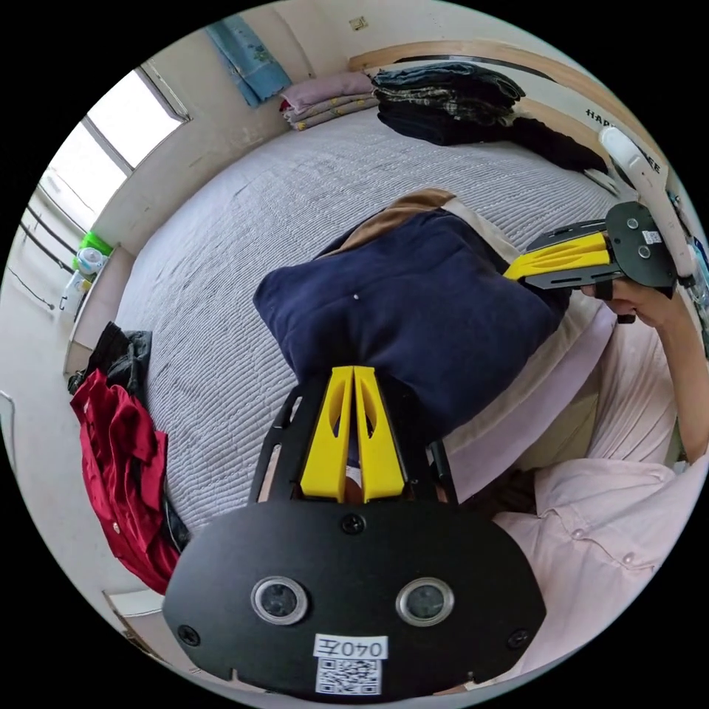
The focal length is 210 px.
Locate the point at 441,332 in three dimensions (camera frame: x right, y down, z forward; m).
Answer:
(0.064, -0.022, 0.154)

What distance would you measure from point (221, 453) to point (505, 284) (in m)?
0.387

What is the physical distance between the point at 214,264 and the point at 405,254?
0.481 m

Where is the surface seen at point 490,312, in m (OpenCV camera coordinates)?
(0.107, -0.039, 0.147)

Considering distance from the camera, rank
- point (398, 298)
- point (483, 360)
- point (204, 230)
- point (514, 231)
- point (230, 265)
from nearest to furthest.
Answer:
1. point (483, 360)
2. point (398, 298)
3. point (514, 231)
4. point (230, 265)
5. point (204, 230)

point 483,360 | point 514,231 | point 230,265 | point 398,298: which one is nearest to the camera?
point 483,360

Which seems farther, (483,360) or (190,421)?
(190,421)

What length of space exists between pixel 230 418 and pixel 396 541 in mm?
281

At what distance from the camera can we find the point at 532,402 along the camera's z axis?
0.577 feet

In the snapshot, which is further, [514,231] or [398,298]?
[514,231]

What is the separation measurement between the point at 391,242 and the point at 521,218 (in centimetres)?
26.3

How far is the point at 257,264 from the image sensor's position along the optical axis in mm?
348

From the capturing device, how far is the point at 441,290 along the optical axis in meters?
0.167

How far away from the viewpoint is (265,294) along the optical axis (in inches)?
8.59

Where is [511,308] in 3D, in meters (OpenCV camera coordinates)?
(0.127, -0.043, 0.142)

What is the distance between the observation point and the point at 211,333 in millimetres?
315

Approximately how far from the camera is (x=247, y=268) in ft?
1.160

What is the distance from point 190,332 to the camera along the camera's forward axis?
34.8cm

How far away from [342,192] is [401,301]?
382mm

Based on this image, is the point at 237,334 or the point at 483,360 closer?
the point at 483,360

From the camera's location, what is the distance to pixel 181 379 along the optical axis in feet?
1.005

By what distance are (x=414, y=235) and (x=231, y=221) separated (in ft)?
2.006

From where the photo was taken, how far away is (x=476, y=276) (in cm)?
16.3
